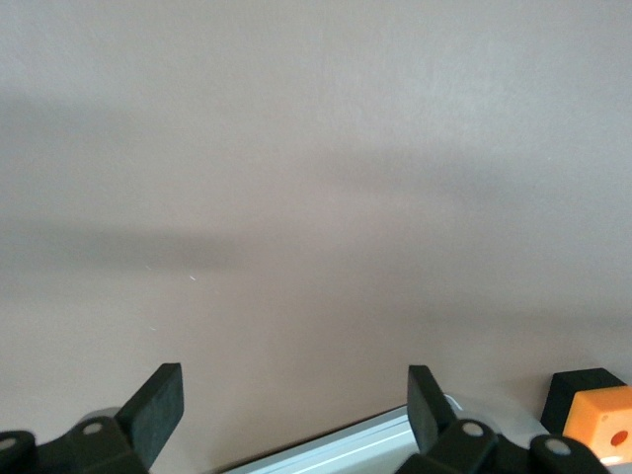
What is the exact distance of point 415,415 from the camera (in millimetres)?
138

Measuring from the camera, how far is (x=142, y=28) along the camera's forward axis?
25.3cm

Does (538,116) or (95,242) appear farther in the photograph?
(538,116)

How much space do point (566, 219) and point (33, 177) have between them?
1.500 ft

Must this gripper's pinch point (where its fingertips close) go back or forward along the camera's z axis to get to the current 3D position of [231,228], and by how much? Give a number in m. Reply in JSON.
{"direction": "forward", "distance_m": 0.147}

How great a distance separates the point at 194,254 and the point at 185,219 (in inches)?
1.18

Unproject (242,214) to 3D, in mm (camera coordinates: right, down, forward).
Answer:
(-62, -21, 309)

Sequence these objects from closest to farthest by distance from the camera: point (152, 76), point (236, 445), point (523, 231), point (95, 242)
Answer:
point (152, 76)
point (95, 242)
point (523, 231)
point (236, 445)

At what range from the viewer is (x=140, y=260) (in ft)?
1.004

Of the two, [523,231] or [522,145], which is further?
[523,231]

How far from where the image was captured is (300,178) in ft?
1.009

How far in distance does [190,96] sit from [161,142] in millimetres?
40

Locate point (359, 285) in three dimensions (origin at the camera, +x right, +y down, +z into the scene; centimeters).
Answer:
(3.7, 4.1, 35.2)

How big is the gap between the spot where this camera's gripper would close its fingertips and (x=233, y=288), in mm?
178

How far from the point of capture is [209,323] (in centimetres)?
33.7

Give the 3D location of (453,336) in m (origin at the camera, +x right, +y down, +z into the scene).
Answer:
(0.139, 0.098, 0.394)

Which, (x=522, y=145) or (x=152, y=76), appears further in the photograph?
(x=522, y=145)

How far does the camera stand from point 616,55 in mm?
321

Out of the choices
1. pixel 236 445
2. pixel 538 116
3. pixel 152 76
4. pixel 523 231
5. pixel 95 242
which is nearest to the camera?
pixel 152 76

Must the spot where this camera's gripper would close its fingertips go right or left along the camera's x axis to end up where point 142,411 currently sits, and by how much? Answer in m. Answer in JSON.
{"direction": "left", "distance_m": 0.044}

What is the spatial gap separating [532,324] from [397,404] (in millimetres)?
169

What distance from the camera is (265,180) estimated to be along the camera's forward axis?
303mm

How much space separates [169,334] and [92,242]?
0.328 feet

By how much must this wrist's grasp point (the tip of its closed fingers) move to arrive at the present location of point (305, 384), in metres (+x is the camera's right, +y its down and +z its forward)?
(-0.003, 0.080, 0.215)

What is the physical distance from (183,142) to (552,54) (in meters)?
0.304

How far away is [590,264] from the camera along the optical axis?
0.395 metres

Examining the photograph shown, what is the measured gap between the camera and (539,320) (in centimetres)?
40.8
